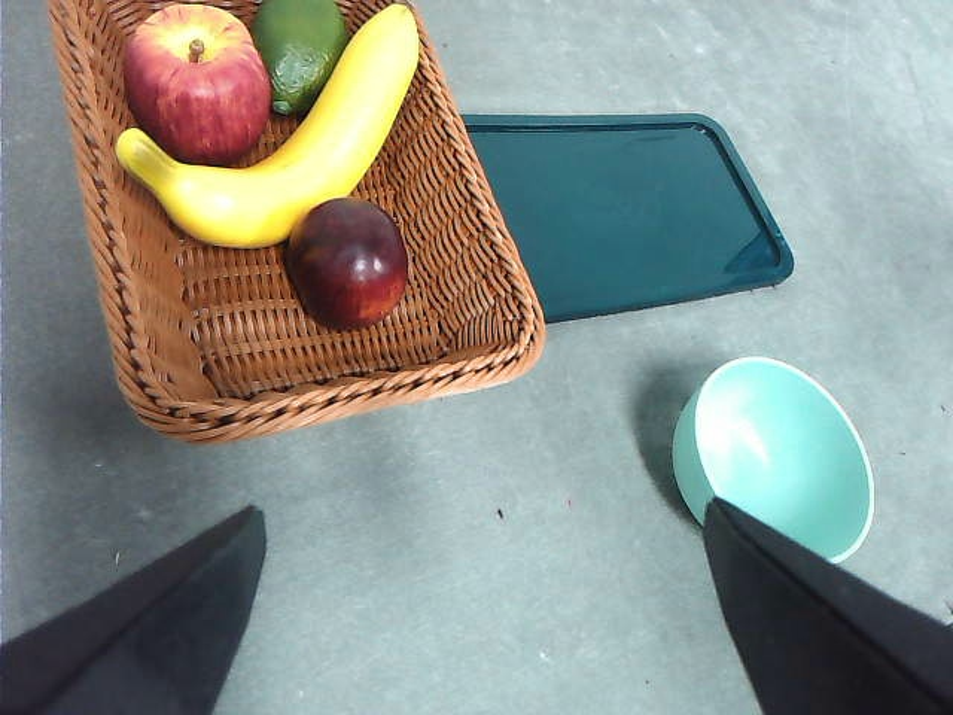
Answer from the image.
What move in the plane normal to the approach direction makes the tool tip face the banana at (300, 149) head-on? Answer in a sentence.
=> Before approaching the banana at (300, 149), the arm must first move 0.099 m to the left and 0.049 m up.
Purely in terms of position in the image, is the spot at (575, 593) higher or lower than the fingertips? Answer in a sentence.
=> In the image, the spot at (575, 593) appears lower than the fingertips.
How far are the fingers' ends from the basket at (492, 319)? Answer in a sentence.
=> From the fingertips, the distance to the basket at (492, 319) comes to 0.245 m.
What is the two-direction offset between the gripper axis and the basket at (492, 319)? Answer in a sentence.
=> The in-plane displacement from the gripper axis to the basket at (492, 319) amounts to 0.001 m to the right and 0.036 m down.
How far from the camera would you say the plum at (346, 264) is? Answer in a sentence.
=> The plum at (346, 264) sits 0.319 m from the camera.
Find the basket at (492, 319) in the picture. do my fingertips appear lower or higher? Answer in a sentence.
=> The fingertips are lower in the picture.
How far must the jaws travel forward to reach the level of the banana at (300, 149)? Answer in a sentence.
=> The forward distance from the fingertips along the gripper's pointing direction to the banana at (300, 149) is 0.263 m.
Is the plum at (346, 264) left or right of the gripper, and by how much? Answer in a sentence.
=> Compared with the fingertips, the plum at (346, 264) sits off to the side by 0.068 m to the left.
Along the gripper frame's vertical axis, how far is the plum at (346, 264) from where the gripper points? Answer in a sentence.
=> Relative to where the jaws point in the wrist view, the plum at (346, 264) is 0.001 m up.
